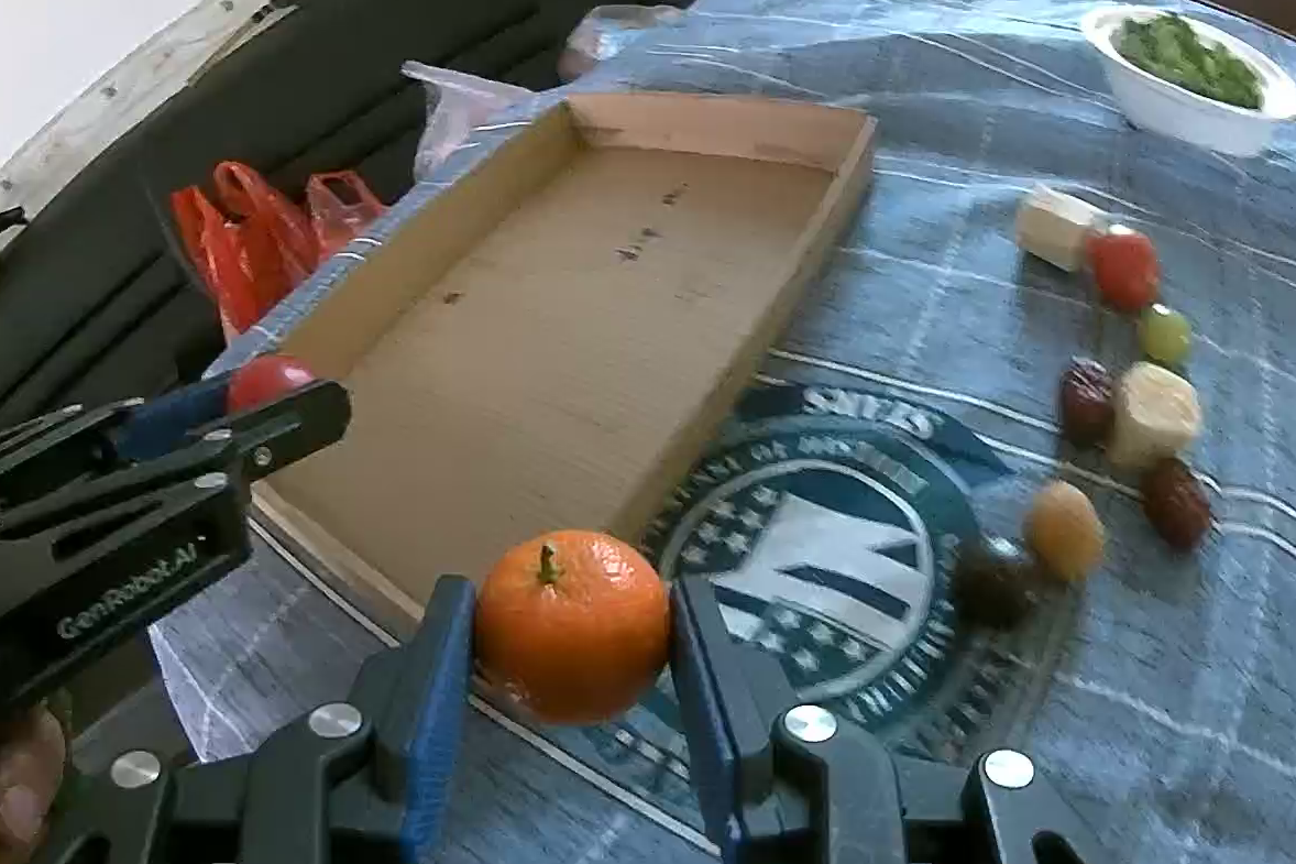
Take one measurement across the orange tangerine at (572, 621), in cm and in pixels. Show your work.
True span ≈ 3.3 cm
Opposite edges: (572, 529), (572, 724)
Span in pixels = 724 - 529 = 195 px
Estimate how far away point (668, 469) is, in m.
0.205
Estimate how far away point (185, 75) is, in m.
1.043
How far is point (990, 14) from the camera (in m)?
0.382
